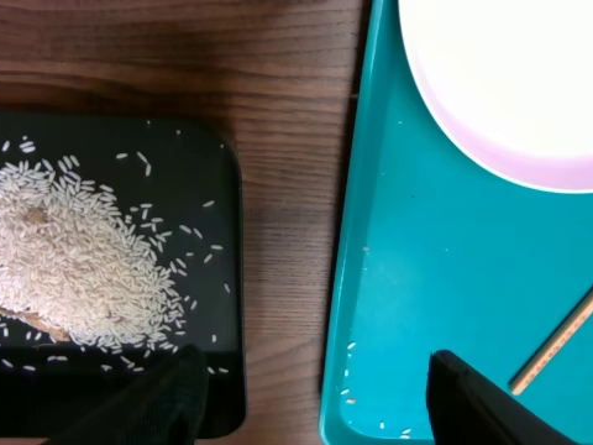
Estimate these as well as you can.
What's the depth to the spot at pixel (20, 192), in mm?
209 millimetres or so.
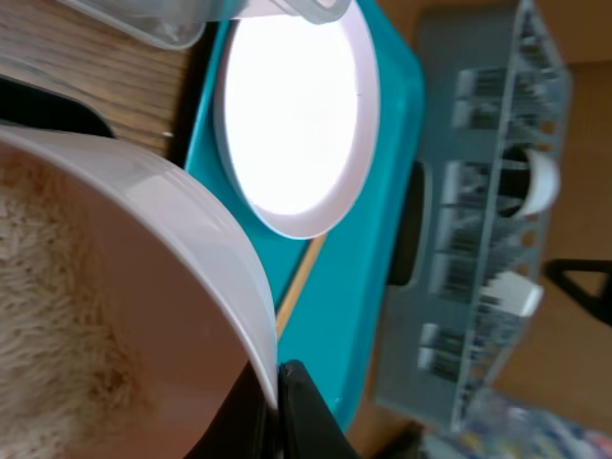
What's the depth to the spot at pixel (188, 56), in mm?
228 millimetres or so.
